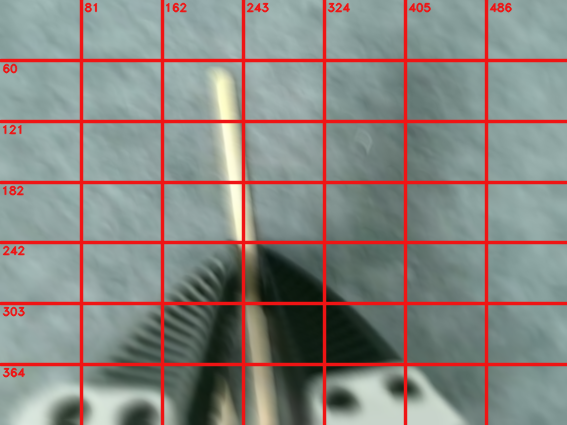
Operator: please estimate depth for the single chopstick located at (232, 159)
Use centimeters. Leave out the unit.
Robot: 14.1
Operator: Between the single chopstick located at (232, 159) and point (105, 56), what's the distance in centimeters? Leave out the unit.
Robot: 5.8
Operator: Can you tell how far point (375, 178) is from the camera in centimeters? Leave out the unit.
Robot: 14.8
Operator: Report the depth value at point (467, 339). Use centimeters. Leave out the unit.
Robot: 14.9
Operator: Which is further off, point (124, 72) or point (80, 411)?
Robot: point (124, 72)
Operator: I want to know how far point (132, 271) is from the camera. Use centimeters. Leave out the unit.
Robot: 14.3
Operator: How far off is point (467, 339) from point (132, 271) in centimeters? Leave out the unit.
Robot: 12.5
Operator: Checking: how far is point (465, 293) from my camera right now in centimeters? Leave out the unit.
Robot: 14.9
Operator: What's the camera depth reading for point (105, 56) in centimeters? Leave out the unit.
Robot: 14.2
